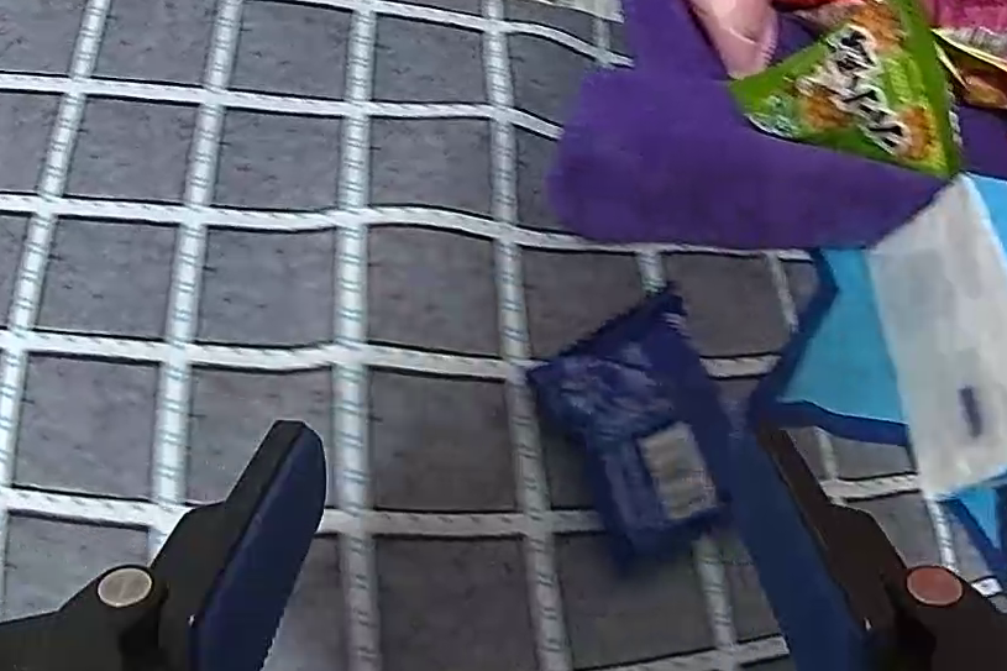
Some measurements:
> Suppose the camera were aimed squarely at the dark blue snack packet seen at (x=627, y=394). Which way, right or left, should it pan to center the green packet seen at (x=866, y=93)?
Right.
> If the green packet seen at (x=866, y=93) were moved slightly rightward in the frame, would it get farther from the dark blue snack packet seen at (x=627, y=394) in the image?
Yes.
